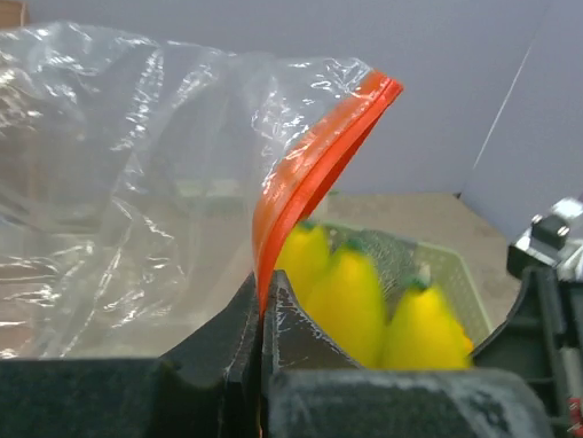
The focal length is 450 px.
In this image, the depth of the point at (242, 292) is roughly 4.8 inches.
Comparing the point at (462, 221) and the point at (558, 240), the smaller distance from the camera belongs to the point at (558, 240).
Going straight from the point at (558, 240) to the point at (568, 204) covers 1.3 inches.
The vector from the point at (293, 57) to the point at (462, 221) has a length of 18.9 inches.
The distance between the lens and the point at (300, 420) is 1.3 inches.
The point at (293, 57) lies at roughly 27.2 inches from the camera.
The nearer to the camera, of the point at (494, 14) and the point at (568, 204), is the point at (568, 204).
